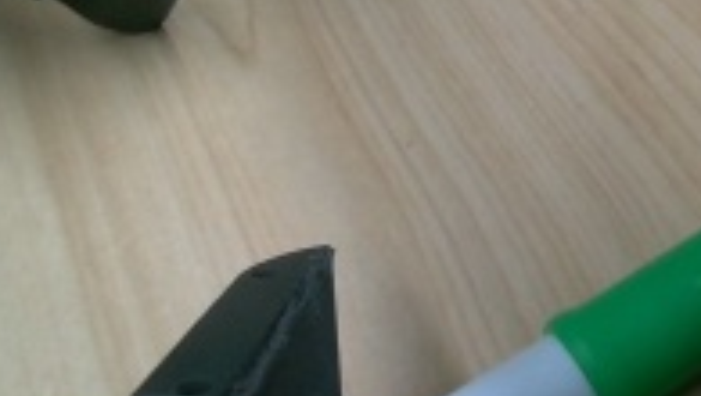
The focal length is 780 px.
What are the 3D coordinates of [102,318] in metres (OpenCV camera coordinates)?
(-0.039, 0.020, 0.137)

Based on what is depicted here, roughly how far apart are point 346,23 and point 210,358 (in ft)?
0.33

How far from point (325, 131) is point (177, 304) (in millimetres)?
39

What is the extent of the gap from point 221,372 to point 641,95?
0.307 feet

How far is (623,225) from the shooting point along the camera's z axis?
0.392ft

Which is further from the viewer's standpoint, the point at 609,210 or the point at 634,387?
the point at 609,210

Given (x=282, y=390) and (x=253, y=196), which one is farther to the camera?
(x=253, y=196)

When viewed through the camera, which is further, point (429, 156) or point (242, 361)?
point (429, 156)

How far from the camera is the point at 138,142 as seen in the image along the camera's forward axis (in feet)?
0.51

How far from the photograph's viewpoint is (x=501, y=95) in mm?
139

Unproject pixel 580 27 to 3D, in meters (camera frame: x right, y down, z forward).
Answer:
(0.043, -0.032, 0.143)

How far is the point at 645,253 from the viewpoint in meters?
0.12

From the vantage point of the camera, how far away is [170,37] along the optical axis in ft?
0.55

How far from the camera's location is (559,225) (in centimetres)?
12.3

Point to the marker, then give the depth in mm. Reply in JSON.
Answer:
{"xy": [684, 304], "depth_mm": 95}

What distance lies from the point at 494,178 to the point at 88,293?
0.230 ft

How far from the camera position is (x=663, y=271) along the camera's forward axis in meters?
0.10

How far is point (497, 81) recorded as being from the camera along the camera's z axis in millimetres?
141
